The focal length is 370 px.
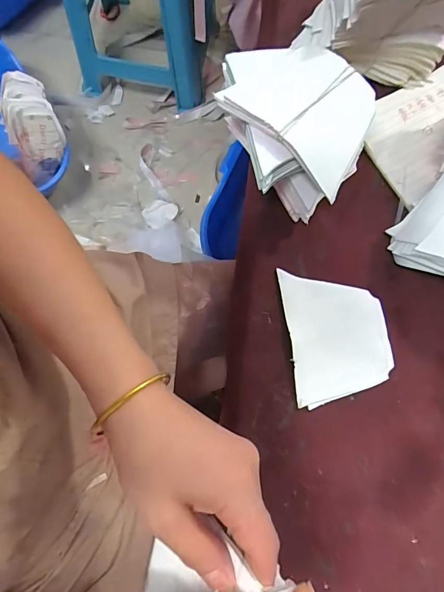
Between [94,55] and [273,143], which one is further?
[94,55]

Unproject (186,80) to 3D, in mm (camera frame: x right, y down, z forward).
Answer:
(-109, -669, 1153)

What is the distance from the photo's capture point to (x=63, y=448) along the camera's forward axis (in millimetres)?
313

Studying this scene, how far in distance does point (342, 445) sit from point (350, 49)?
0.375m

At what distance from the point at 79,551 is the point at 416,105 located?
1.854 ft

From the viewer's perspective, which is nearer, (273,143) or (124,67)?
(273,143)

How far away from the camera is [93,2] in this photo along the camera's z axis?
111.5 centimetres

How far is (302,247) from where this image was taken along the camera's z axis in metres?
0.365

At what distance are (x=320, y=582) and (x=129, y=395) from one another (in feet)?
0.784

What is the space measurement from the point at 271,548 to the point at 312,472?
13.8 centimetres

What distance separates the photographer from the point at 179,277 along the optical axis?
0.454 meters

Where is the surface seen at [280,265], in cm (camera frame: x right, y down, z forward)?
(5.6, -3.0, 35.6)

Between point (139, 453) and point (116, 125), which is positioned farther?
point (116, 125)

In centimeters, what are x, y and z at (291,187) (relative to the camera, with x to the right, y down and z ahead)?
(6.5, -10.1, 34.6)

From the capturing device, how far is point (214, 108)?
111.5 cm

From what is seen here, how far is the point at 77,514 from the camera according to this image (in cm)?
36.1

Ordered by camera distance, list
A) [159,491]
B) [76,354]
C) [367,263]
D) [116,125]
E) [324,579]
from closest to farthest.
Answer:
1. [159,491]
2. [76,354]
3. [324,579]
4. [367,263]
5. [116,125]

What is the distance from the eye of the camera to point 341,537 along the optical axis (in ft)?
1.015

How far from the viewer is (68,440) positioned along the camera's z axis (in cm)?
31.9

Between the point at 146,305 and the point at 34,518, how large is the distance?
215 mm

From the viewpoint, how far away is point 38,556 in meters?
0.332

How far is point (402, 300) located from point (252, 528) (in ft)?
0.820

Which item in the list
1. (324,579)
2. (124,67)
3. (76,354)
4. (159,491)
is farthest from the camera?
(124,67)
